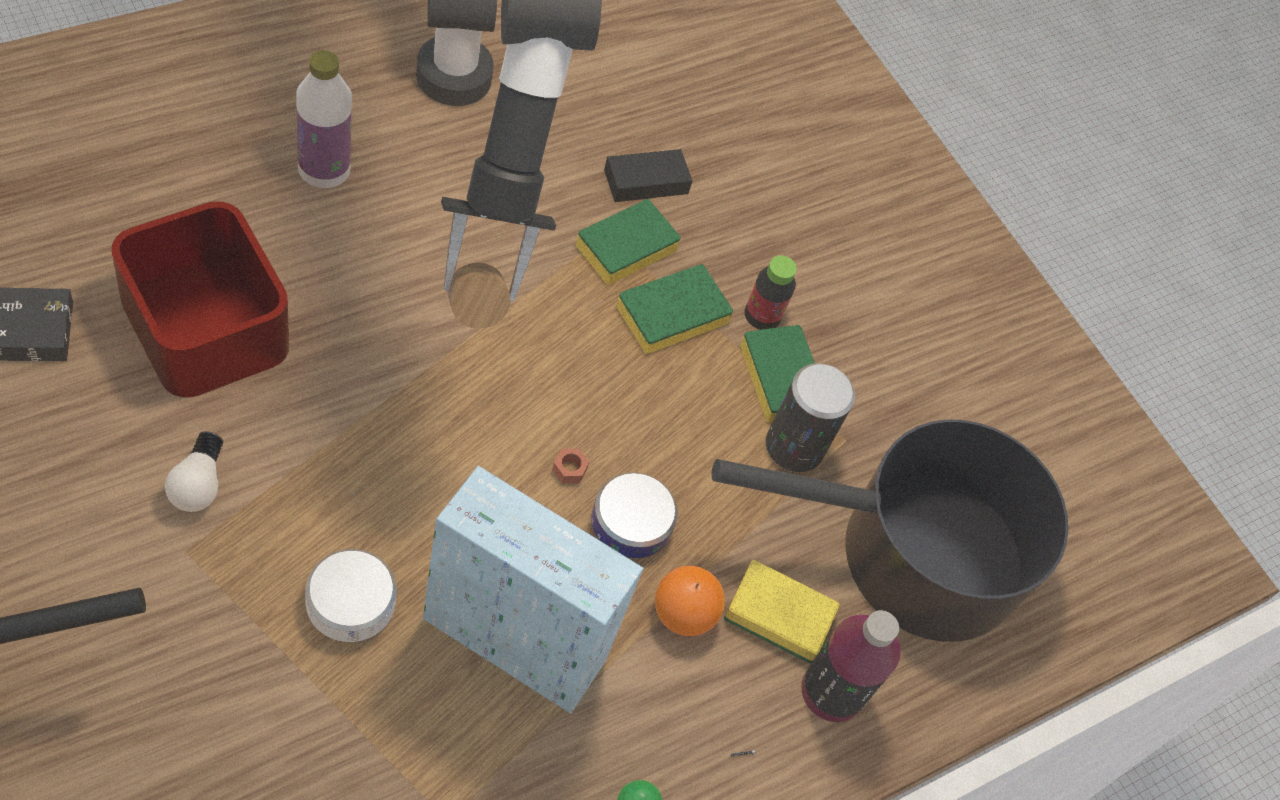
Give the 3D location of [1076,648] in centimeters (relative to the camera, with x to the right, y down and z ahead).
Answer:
(45.3, 25.8, 160.4)

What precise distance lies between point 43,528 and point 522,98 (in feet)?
2.09

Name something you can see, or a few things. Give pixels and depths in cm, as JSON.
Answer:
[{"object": "bulb", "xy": [196, 475], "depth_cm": 148.1}, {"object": "bottle", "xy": [852, 666], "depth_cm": 141.6}]

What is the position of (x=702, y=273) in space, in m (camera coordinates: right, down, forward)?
(0.070, -0.142, 1.740)

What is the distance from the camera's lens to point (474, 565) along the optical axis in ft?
4.41

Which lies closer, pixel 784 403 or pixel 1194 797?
pixel 784 403

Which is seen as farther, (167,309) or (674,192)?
(674,192)

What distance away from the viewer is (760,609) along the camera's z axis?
60.40 inches

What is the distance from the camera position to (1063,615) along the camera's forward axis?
5.319ft

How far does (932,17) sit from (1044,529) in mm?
1753

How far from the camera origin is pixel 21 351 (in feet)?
5.09

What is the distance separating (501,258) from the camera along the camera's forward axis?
5.695ft

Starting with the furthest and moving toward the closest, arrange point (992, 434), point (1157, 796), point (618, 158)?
point (1157, 796) → point (618, 158) → point (992, 434)

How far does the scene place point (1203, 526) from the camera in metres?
1.71

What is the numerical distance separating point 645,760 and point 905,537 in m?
0.38

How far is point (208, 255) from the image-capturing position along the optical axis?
165.8cm

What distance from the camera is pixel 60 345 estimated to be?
5.097 feet

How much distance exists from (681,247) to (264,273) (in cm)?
48.2
